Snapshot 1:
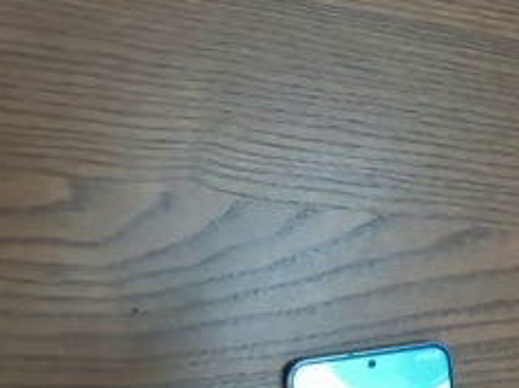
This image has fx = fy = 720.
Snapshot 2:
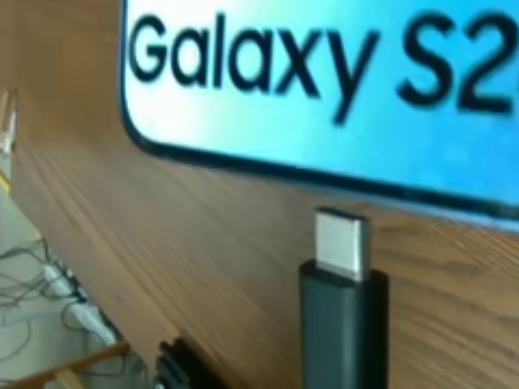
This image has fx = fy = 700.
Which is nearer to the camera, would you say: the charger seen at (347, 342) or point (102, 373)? The charger seen at (347, 342).
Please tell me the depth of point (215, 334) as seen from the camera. Around 54.6 cm.
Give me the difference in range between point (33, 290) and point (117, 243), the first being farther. Around 214.8 cm.
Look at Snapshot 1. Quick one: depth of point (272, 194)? Around 31.0 cm.
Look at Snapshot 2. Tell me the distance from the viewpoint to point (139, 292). Around 63.8 cm.
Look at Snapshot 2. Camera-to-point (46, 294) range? Around 272.1 cm.
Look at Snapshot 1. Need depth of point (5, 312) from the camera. Around 28.3 cm.
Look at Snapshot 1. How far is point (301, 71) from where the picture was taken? Around 32.0 cm.
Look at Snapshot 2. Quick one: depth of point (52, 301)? Around 269.3 cm.
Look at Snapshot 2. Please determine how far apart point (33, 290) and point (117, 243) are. Around 228.9 cm.
